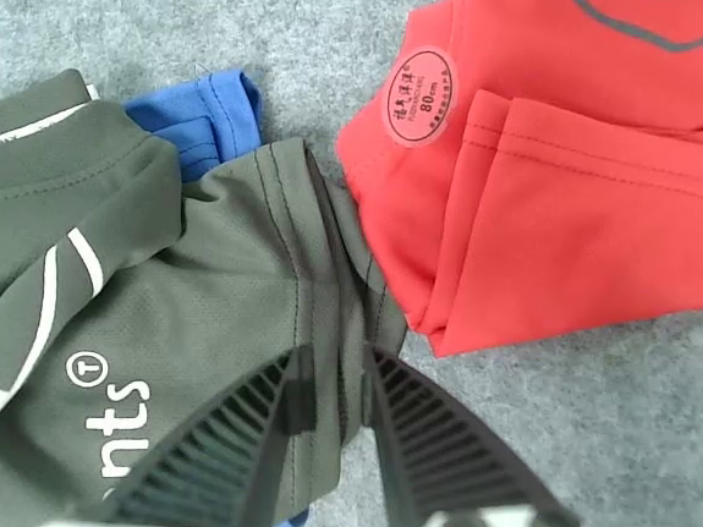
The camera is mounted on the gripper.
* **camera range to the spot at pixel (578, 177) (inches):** 7
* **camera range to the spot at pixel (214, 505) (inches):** 3
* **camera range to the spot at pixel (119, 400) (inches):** 7
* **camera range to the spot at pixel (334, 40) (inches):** 9
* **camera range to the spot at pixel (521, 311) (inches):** 7
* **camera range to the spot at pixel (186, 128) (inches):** 8
